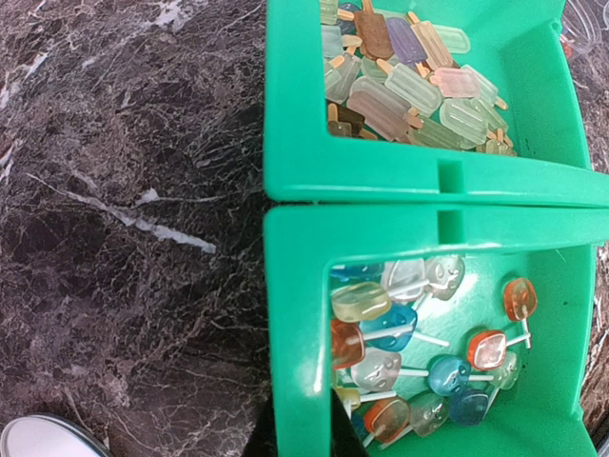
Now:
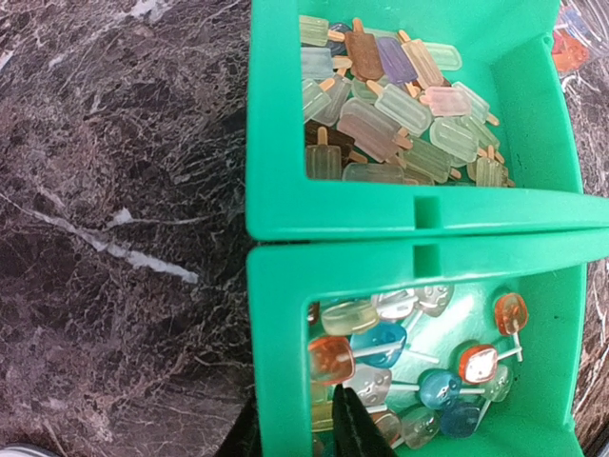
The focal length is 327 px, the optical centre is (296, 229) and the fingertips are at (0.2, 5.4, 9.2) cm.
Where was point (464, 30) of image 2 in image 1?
[473, 14]
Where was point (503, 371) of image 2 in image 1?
[512, 358]
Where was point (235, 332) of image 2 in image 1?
[248, 298]
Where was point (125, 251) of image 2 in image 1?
[151, 226]
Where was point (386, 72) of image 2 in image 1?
[396, 52]
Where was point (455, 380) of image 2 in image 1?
[464, 366]
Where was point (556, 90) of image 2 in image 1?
[564, 76]
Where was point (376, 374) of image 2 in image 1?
[385, 358]
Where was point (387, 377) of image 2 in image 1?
[397, 361]
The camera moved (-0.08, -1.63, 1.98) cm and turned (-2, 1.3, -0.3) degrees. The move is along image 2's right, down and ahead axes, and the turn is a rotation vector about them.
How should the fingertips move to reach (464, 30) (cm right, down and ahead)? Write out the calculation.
Match in image 1: (473, 14)
Lens distortion: too large to triangulate
Estimated depth ≈ 13.9 cm
Right of the camera ≈ 9.2 cm
Down from the camera ≈ -10.8 cm
Offset = (right, down, depth) − fingertips = (9.2, -10.8, 13.9) − (0.2, 5.4, 9.2) = (9.0, -16.2, 4.7) cm
Between the fingers? no
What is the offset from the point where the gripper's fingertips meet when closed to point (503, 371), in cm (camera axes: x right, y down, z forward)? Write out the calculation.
Match in image 1: (512, 358)
Lens distortion: too large to triangulate
Estimated depth ≈ 14.6 cm
Right of the camera ≈ 11.6 cm
Down from the camera ≈ 8.0 cm
Offset = (right, down, depth) − fingertips = (11.6, 8.0, 14.6) − (0.2, 5.4, 9.2) = (11.4, 2.6, 5.4) cm
Between the fingers? no
